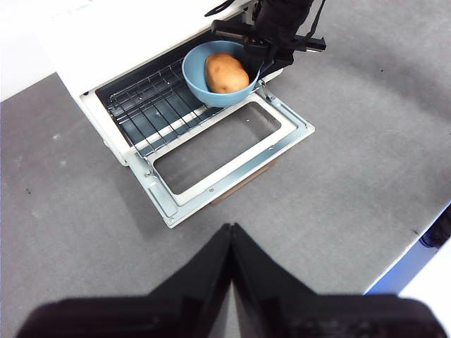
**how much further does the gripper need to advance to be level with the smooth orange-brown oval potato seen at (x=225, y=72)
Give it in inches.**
Estimated 17.0 in.

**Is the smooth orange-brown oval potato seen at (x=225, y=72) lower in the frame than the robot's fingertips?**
No.

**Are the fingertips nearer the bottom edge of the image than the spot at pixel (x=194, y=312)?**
No.

